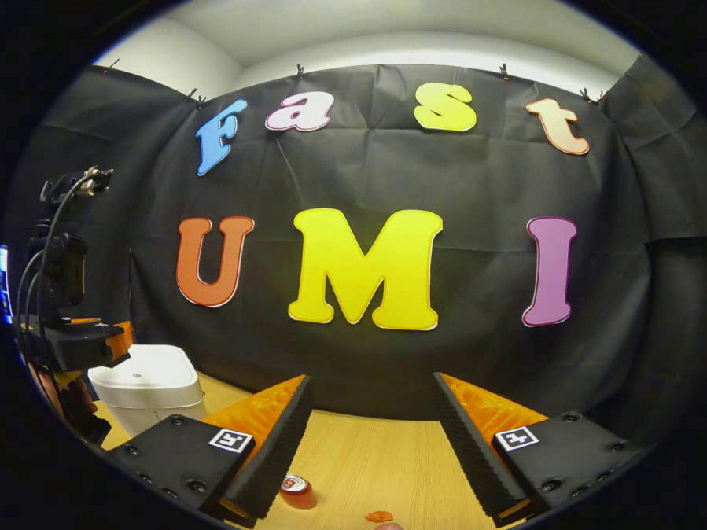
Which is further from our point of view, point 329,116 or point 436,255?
point 329,116

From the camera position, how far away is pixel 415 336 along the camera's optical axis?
1.755 ft

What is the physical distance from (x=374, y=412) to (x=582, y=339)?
0.636 metres

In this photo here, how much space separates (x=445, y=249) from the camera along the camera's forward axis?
533mm

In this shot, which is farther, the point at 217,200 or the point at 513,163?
the point at 217,200

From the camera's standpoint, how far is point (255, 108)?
0.712 metres

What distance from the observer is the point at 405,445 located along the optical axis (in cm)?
47.6

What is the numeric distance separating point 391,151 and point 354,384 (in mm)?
691

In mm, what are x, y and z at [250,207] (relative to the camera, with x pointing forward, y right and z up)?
(662, -297, 184)

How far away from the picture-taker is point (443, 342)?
52.2cm

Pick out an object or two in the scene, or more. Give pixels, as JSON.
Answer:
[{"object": "small orange scrap", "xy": [379, 517]}, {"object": "desk", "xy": [371, 464]}]

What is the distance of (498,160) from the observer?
0.533m

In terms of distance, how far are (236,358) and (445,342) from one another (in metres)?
0.585

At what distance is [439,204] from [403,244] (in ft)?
0.454

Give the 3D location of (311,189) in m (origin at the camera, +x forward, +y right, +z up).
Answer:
(0.624, -0.113, 0.224)

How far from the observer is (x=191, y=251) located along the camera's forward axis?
69.5 cm

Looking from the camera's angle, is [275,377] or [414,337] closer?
[414,337]

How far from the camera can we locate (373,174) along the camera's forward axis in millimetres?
589
